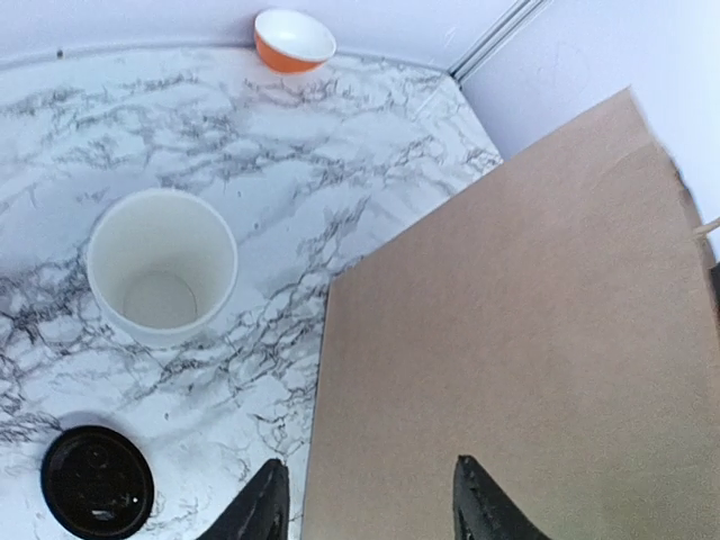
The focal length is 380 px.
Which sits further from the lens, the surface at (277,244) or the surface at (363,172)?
the surface at (363,172)
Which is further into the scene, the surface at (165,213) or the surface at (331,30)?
the surface at (331,30)
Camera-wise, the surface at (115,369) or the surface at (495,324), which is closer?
the surface at (495,324)
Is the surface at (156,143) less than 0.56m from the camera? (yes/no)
yes
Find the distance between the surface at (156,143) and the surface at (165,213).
~0.189m
